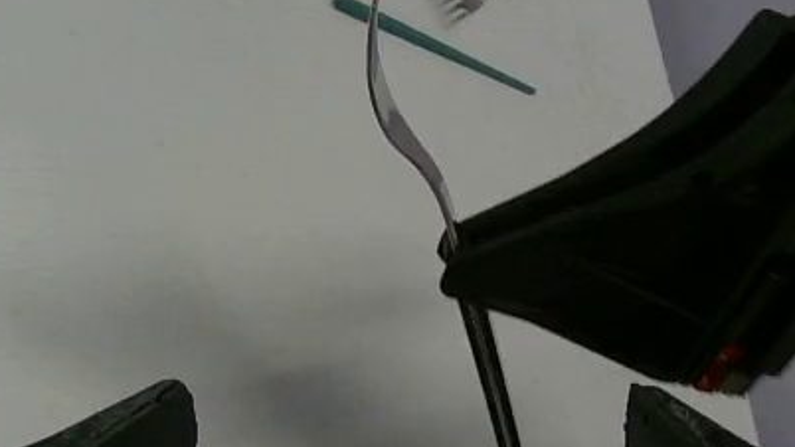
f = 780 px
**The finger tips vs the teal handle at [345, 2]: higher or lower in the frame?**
lower

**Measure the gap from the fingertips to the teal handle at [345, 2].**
roughly 0.338 meters

